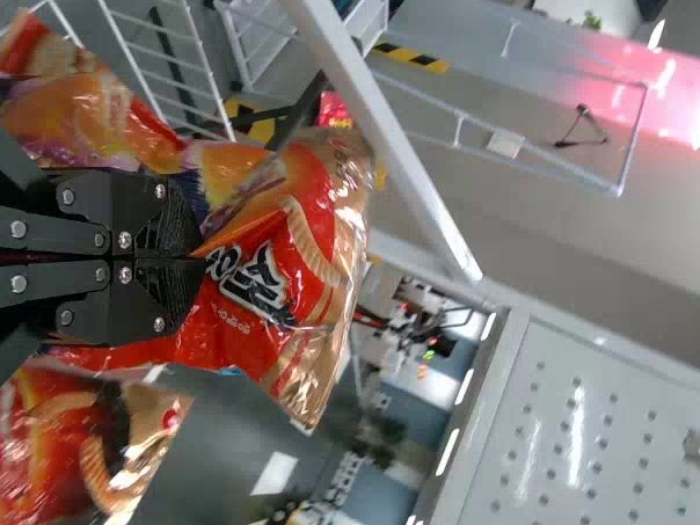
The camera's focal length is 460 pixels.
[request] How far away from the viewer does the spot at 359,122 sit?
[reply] Approximately 25.1 centimeters
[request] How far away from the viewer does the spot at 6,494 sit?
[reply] Approximately 24.3 centimeters
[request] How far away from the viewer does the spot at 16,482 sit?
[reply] Approximately 24.6 centimeters
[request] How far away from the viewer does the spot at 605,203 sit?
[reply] Approximately 160.5 centimeters
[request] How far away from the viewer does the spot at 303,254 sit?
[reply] Approximately 14.9 centimeters
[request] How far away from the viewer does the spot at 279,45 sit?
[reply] Approximately 199.5 centimeters
